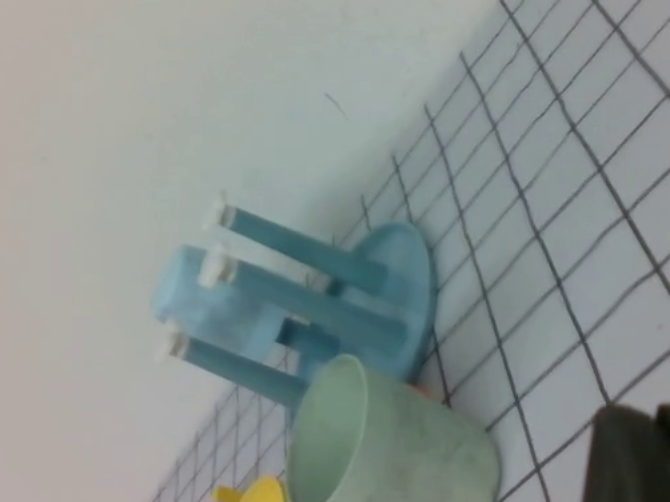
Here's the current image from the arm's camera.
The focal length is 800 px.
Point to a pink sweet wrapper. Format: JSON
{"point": null}
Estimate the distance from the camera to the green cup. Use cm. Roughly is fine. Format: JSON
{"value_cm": 34}
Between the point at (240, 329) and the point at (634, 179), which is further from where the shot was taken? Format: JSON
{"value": "point at (240, 329)"}
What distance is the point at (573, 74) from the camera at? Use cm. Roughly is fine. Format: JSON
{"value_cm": 45}
